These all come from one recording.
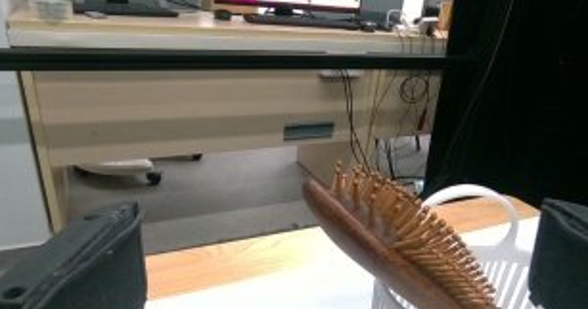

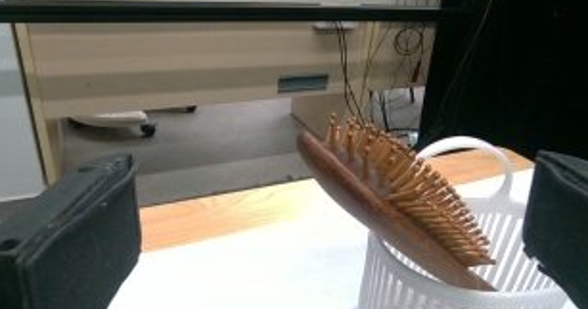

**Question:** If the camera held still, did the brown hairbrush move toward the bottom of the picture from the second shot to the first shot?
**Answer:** yes

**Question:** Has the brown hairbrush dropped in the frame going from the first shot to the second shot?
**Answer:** no

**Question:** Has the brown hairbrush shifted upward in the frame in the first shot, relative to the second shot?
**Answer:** no

